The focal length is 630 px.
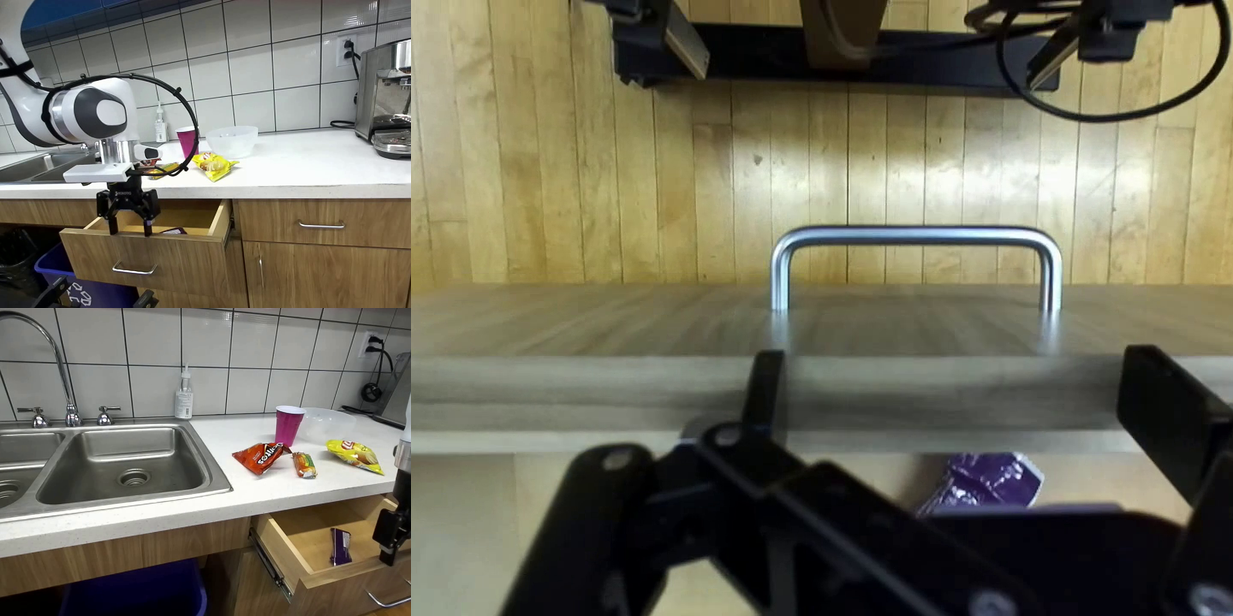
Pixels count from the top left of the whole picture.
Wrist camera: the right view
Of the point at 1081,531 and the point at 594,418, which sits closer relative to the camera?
the point at 1081,531

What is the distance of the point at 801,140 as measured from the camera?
0.94 metres

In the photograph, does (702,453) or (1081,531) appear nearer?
(1081,531)

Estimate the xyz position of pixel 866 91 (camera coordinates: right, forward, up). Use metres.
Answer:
(0.065, 0.926, 0.319)

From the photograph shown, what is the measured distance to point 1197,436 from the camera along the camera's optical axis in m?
0.13

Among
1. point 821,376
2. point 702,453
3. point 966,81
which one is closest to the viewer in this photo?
point 702,453

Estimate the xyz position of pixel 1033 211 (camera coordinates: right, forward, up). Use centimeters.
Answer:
(32.4, 95.3, 14.7)

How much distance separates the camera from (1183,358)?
16.2 cm

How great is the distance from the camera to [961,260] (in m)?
0.96

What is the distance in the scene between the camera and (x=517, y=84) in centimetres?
91.9

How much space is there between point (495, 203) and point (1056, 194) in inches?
33.08

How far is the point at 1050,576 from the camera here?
0.08 metres

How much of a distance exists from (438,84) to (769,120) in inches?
18.80

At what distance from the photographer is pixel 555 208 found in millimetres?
946

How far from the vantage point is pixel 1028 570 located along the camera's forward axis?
0.09m

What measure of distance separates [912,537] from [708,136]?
0.91m

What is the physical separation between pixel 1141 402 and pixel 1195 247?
0.96m

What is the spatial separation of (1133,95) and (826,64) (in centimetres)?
47.0

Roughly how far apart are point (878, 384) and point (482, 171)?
956 millimetres

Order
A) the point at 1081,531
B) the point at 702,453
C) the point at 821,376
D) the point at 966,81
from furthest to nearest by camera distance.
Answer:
the point at 966,81 > the point at 821,376 > the point at 702,453 > the point at 1081,531

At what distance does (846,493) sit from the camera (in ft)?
0.30

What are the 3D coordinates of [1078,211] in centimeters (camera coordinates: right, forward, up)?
(39.2, 95.3, 14.8)

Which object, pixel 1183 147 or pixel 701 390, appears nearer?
pixel 701 390
